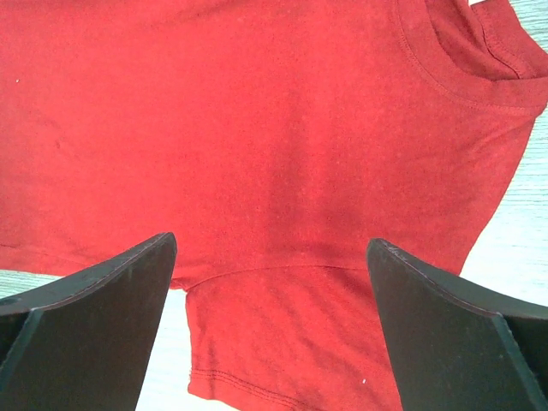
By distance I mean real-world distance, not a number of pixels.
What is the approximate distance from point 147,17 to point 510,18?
0.313 m

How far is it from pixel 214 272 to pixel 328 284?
100 millimetres

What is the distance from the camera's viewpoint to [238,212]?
29.5 centimetres

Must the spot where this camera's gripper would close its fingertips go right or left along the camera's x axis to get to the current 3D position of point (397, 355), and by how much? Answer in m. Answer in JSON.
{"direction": "right", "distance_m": 0.044}

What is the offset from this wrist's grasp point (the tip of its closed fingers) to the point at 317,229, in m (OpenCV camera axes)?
(0.037, 0.002, 0.127)

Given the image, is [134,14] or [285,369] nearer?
[285,369]

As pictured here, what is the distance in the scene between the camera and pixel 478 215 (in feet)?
0.802

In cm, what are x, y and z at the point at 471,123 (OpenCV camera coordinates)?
(14.5, -6.0, 24.6)

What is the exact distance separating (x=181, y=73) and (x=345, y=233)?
0.212 meters

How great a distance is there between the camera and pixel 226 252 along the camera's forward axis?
296 mm

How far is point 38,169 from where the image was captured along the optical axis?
361 mm

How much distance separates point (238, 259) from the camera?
293mm

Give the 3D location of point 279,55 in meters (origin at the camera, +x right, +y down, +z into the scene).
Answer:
(0.004, -0.130, 0.289)

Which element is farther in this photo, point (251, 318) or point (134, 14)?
point (134, 14)

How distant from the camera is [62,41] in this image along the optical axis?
0.358 meters

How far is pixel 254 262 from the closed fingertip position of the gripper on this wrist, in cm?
14.4

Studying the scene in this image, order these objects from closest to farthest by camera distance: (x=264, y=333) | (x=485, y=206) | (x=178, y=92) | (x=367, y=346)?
1. (x=485, y=206)
2. (x=367, y=346)
3. (x=264, y=333)
4. (x=178, y=92)

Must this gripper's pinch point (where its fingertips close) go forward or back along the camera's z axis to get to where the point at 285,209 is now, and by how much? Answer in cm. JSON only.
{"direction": "forward", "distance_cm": 13.4}

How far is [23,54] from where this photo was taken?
0.373 m

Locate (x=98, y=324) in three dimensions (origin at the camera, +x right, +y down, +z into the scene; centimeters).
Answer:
(-4.6, 3.1, 8.6)

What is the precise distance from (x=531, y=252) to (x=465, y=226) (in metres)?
0.046

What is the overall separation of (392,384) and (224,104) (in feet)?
0.888

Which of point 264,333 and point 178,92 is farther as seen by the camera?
point 178,92

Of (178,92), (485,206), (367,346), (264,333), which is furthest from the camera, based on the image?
(178,92)

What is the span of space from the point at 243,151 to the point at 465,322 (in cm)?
24.4

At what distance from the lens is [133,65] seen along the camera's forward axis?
1.086 ft

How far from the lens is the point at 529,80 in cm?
23.4
